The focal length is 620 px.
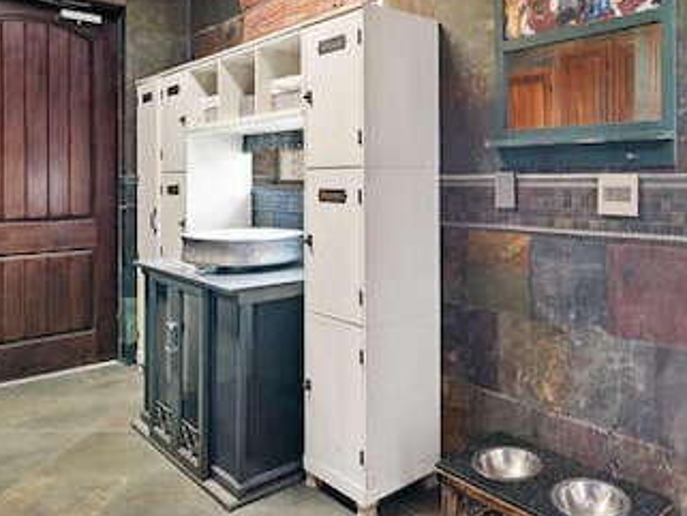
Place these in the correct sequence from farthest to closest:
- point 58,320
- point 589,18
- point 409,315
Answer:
point 58,320 → point 409,315 → point 589,18

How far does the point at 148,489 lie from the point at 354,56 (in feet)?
6.44

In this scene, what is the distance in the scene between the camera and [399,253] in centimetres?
245

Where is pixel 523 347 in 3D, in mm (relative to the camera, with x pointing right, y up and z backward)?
(680, -337, -2299)

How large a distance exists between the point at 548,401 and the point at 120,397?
109 inches

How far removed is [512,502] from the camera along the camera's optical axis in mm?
1908

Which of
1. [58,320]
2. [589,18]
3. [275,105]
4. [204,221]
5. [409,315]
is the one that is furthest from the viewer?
[58,320]

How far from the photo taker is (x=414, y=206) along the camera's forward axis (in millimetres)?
2469

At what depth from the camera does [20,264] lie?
445cm

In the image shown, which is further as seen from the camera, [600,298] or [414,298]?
[414,298]

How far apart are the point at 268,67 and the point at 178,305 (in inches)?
45.9

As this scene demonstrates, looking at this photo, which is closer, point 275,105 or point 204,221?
point 275,105

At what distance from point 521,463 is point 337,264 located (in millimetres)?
989

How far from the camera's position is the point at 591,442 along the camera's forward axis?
2.06 m

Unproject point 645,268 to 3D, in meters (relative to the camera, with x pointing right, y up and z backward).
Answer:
(0.95, -0.04, -1.84)

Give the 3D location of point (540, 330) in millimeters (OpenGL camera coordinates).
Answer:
(727, -268, -2231)

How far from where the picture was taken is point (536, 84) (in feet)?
7.00

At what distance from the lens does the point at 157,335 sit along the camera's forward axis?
3.29m

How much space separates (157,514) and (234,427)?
0.40 m

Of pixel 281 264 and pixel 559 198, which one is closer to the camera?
pixel 559 198

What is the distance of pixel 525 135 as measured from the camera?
2140 millimetres

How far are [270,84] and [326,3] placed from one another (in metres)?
0.63

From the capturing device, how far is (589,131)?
1903 mm
